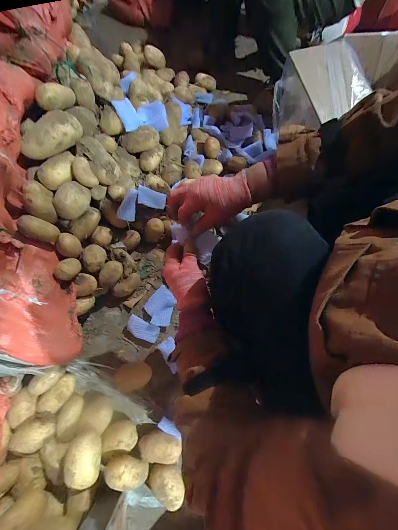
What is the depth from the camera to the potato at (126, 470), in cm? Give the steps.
Edge pixels: (103, 472), (148, 472)
True size parallel to the image plane ≈ 10.0 cm
Apparent size = 148 - 103 = 45 px
Focal length ≈ 230 px
Depth = focal length × true size / apparent size = 230 × 10.0 / 45 = 51.1 cm
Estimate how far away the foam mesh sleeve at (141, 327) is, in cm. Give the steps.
Edge pixels: (127, 322), (158, 338)
True size parallel to the image plane ≈ 9.9 cm
Apparent size = √((158 - 127)² + (338 - 322)²) = 35 px
Depth = focal length × true size / apparent size = 230 × 9.9 / 35 = 65.1 cm
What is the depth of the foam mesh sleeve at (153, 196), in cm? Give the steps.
Edge pixels: (137, 193), (166, 202)
True size parallel to the image plane ≈ 9.4 cm
Apparent size = √((166 - 137)² + (202 - 193)²) = 30 px
Depth = focal length × true size / apparent size = 230 × 9.4 / 30 = 72.1 cm
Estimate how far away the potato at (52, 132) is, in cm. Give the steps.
Edge pixels: (22, 154), (77, 118)
True size parallel to the image plane ≈ 15.6 cm
Apparent size = √((77 - 22)² + (154 - 118)²) = 66 px
Depth = focal length × true size / apparent size = 230 × 15.6 / 66 = 54.4 cm
